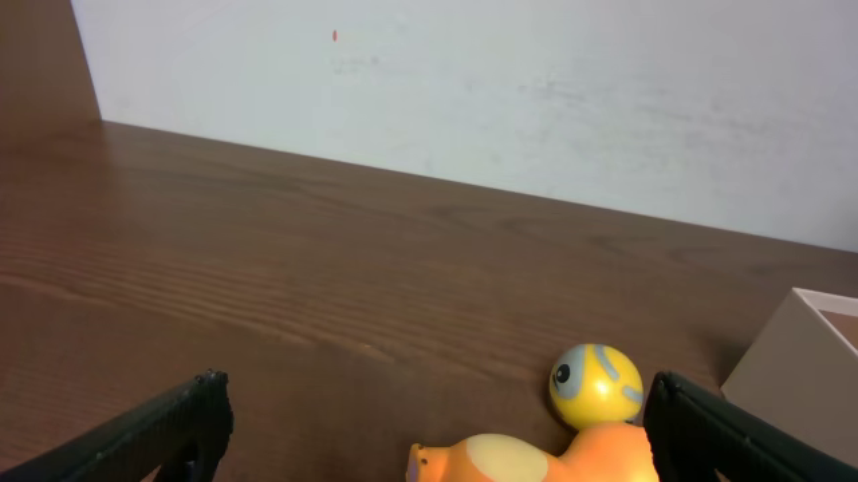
Suppose the image is cut in two down the middle and only the left piece is saved. Is the ball in the saved piece?
Options: no | yes
no
If the photo were read like a map with north at the top, which of the ball or the orange toy would be further north?
Options: the orange toy | the ball
the ball
Would the orange toy survive a crop that discards everything to the left of the gripper?
Options: no | yes
yes
Could the gripper sweep through the whole right half of the photo and hit the ball?
Options: yes | no
yes
